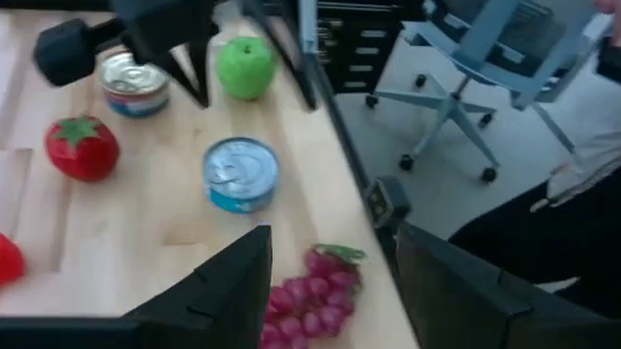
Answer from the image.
### The tomato seen at column 83, row 148 is how far from the camera?
356 millimeters, roughly.

### is the camera less than 200 millimeters away from the apple seen at column 247, row 67
Answer yes or no.
No.

### If you stretched a string from the apple seen at column 247, row 67 straight to the spot at column 465, row 144, how long would it be?
I'd say 1628 millimeters.

### Tell me how far into the scene the spot at column 465, row 144 sits, measured from the camera.
Estimated at 1860 millimeters.

### The blue can seen at column 239, row 175 is how far from the camera?
404 millimeters from the camera.

### Need to know if the grapes seen at column 312, row 305 is further from the camera than the spot at column 435, row 41. Answer yes or no.
No.

### How far apart, point to point, are the grapes seen at column 312, row 305 and the tomato seen at column 83, row 148?
Just about 265 millimeters.

